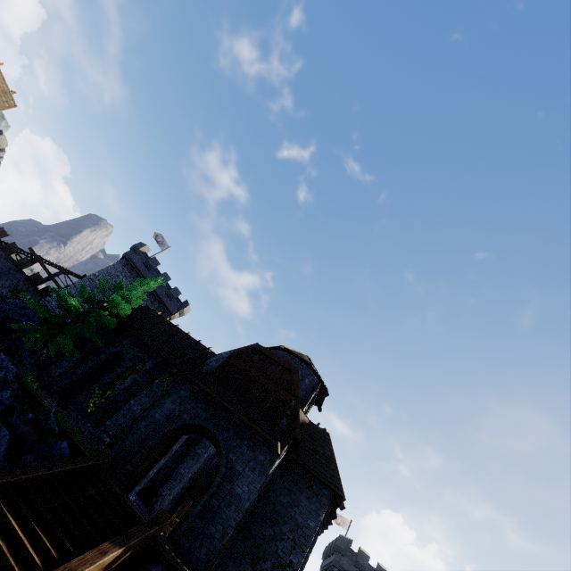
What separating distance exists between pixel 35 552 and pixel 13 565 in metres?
0.56

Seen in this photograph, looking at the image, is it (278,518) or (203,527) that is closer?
(203,527)

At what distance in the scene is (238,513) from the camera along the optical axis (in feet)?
36.5

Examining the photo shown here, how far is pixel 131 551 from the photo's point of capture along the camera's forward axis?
25.5 ft

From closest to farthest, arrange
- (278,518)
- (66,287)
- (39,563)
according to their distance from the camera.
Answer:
(39,563), (278,518), (66,287)

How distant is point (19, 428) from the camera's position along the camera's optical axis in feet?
28.9

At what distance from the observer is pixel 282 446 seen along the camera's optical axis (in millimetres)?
13086

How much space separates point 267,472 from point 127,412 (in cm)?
928

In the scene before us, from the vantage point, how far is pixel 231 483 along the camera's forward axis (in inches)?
468

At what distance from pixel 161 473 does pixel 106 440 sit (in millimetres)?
6059

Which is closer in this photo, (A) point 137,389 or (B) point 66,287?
(A) point 137,389

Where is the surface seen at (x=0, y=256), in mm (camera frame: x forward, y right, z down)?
(31750, -31700, -3225)

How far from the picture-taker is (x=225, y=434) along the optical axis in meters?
13.3

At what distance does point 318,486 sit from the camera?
14.6m

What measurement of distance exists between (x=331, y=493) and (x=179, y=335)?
14838 millimetres

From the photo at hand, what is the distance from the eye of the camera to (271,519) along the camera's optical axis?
13469 mm

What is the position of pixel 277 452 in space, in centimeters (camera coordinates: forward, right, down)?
(1192, -35, 699)

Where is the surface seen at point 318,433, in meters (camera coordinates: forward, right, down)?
(17.73, 2.02, 9.17)

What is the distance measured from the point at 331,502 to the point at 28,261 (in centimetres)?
4073

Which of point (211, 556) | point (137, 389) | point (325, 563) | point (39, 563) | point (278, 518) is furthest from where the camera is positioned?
point (325, 563)

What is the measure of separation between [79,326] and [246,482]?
13.6 metres

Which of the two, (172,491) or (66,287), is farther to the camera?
(66,287)

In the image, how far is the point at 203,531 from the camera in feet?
35.0
